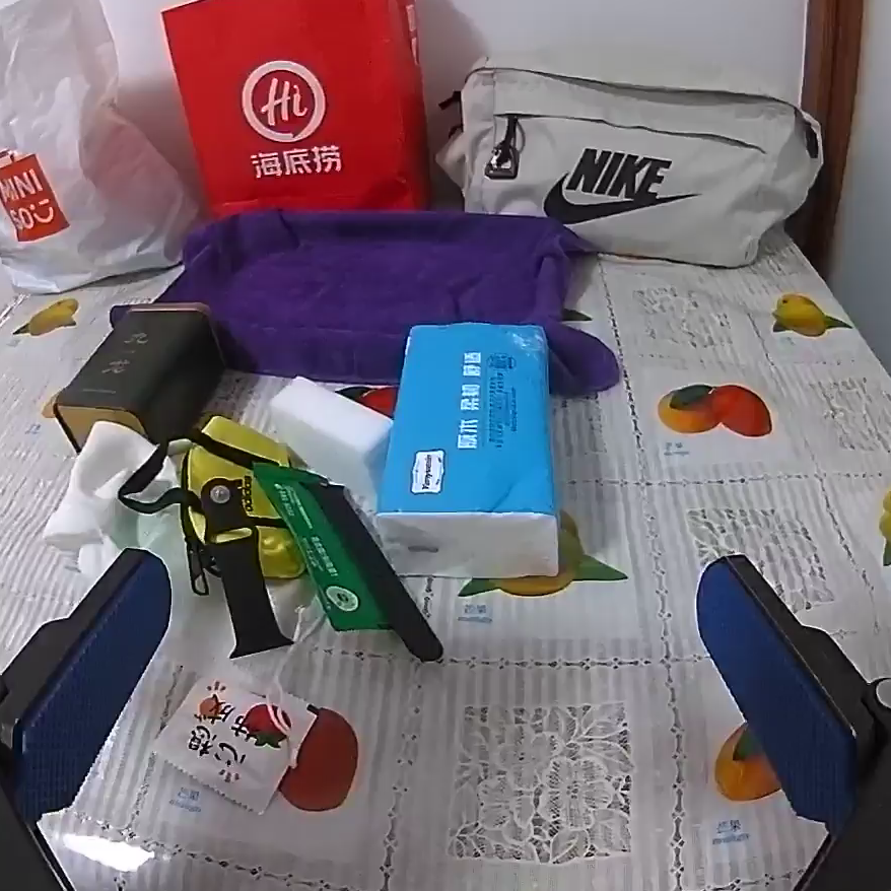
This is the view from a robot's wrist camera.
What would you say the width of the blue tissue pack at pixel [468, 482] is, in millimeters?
84 millimeters.

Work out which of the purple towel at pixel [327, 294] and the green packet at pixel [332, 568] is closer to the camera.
The green packet.

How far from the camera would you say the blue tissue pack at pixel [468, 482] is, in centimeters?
30.1 centimeters.

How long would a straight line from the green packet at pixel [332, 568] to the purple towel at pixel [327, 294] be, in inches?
12.0 inches.

